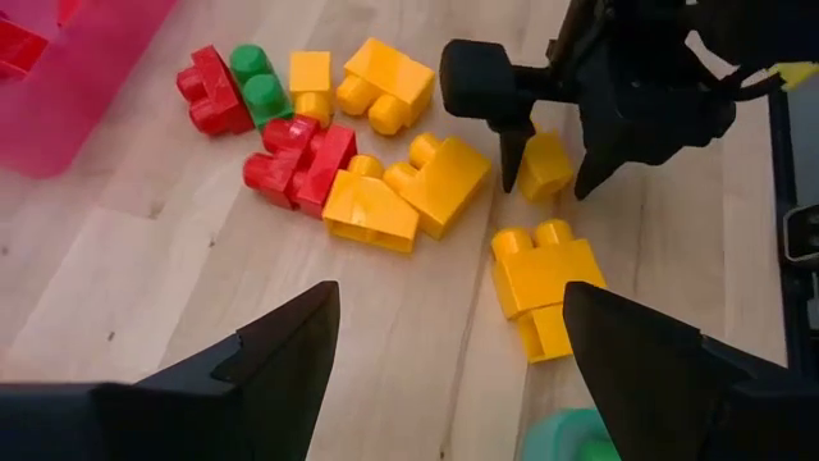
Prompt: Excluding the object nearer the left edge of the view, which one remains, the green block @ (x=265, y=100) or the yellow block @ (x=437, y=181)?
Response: the yellow block

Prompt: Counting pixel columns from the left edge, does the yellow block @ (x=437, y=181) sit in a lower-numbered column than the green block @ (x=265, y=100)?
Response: no

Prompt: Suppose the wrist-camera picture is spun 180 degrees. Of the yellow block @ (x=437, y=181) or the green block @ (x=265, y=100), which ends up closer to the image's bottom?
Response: the green block

